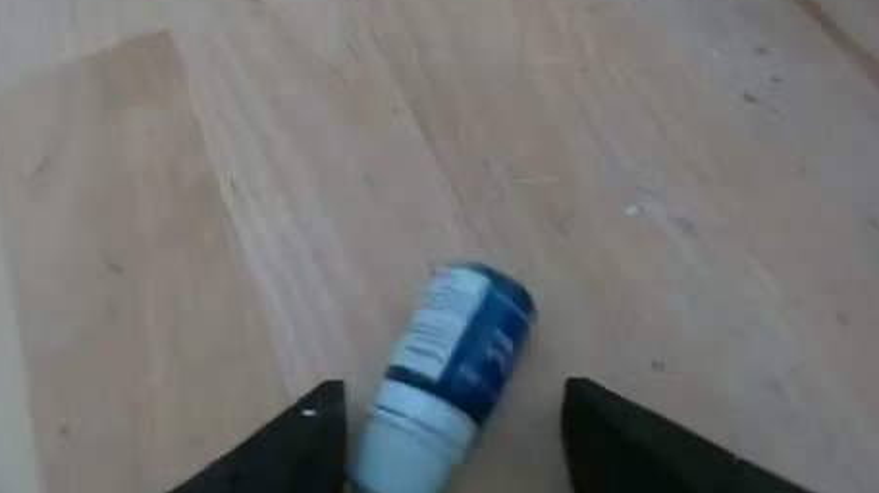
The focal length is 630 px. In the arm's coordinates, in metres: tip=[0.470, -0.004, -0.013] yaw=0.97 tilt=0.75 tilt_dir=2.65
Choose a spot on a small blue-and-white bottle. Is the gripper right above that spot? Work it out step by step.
Small blue-and-white bottle: at (452, 359)
Where the gripper would land: (452, 402)
Error right in the image ≈ 0.000 m
Error up in the image ≈ 0.000 m
Image right, in the arm's axes = (cos(yaw), sin(yaw)) = (cos(0.97), sin(0.97)) = (0.565, 0.825)
Image up, in the arm's axes = (-sin(yaw), cos(yaw)) = (-0.825, 0.565)
Move = error right · image right + error up · image up = 0.000 · (0.565, 0.825) + 0.000 · (-0.825, 0.565) = (0.000, 0.000) m
New position = tip + move = (0.470, -0.004) + (0.000, 0.000) = (0.470, -0.004) m
Length of the move = √(0.000² + 0.000²) = 0.000 m
Lined up (within 0.02 m)? 0.000 < 0.02, so yes
